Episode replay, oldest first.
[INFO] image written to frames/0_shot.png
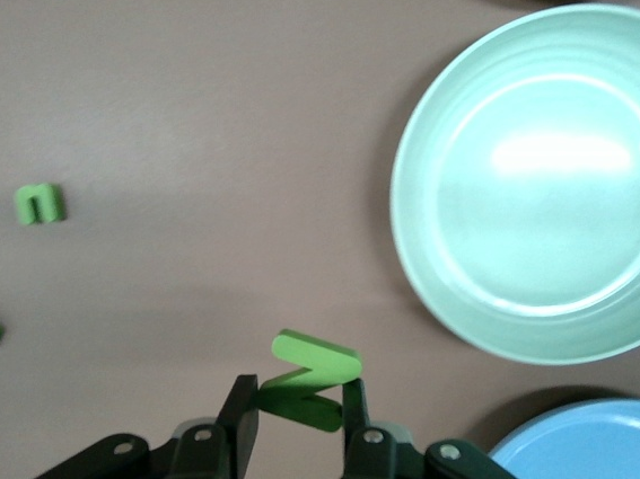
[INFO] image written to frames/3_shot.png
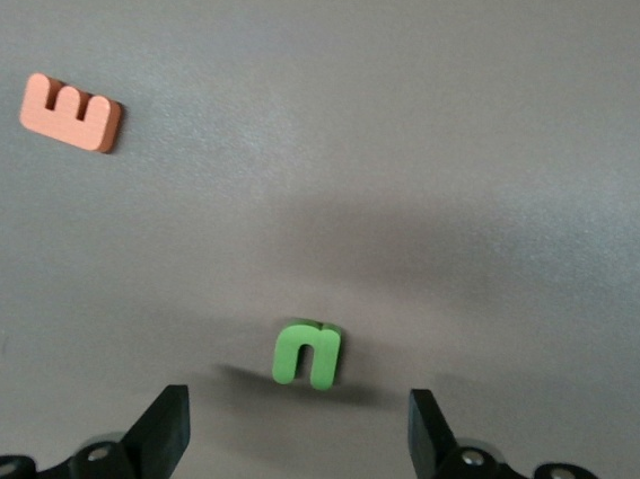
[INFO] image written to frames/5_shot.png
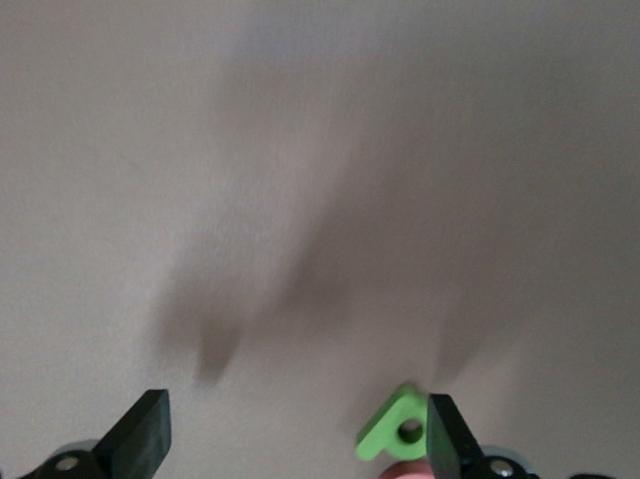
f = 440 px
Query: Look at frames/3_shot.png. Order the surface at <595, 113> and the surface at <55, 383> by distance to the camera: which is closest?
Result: The surface at <595, 113> is closer.
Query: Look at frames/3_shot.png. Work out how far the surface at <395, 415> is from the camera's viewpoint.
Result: About 17.1 cm from the camera.
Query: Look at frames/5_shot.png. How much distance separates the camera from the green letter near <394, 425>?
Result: About 16.7 cm.
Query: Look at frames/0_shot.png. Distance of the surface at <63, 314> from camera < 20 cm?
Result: no
